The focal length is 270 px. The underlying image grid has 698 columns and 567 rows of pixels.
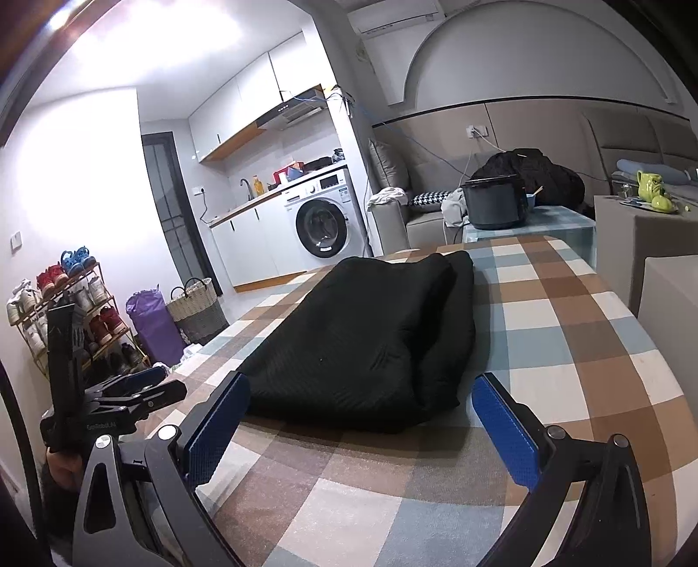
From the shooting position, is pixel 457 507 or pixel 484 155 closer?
pixel 457 507

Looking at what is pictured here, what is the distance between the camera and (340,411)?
0.19m

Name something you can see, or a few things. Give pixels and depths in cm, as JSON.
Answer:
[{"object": "purple bag", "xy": [153, 321], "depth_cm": 134.2}]

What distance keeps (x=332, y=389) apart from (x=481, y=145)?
289.9 centimetres

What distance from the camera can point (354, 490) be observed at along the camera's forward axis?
153 millimetres

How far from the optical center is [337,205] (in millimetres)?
2260

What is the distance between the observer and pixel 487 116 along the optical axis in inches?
78.55

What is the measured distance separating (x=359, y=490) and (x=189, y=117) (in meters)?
4.34

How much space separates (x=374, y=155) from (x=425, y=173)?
0.70 metres

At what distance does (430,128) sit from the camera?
89.95 inches

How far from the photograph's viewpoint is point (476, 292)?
37.4cm

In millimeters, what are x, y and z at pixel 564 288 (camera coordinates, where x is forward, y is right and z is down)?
(298, 299, -18)

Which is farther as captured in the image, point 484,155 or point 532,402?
point 484,155

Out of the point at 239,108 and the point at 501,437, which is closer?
the point at 501,437

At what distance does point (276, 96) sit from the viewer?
6.962 ft

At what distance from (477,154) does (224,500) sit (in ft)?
9.85

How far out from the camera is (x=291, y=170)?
236.9cm

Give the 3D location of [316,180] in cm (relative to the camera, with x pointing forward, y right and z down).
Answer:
(221.3, -36.8, -109.7)
